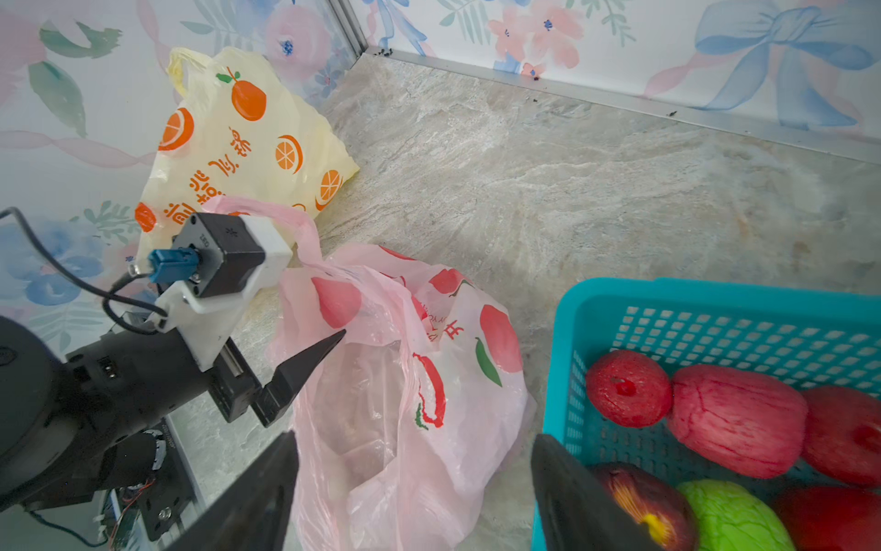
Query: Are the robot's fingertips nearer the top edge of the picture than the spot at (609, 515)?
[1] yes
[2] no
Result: 1
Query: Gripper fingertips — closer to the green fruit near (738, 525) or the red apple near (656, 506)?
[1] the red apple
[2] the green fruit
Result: 1
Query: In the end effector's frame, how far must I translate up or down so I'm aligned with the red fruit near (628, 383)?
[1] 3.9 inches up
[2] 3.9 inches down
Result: 2
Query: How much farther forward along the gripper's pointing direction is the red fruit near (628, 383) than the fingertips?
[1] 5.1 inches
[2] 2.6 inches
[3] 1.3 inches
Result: 1
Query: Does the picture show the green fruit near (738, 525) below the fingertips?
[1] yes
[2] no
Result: 1
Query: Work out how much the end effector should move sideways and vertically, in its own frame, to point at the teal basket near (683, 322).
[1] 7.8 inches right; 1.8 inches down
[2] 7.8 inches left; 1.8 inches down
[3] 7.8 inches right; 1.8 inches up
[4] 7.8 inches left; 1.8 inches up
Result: 1
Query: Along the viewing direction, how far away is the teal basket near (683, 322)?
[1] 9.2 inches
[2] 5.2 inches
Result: 1
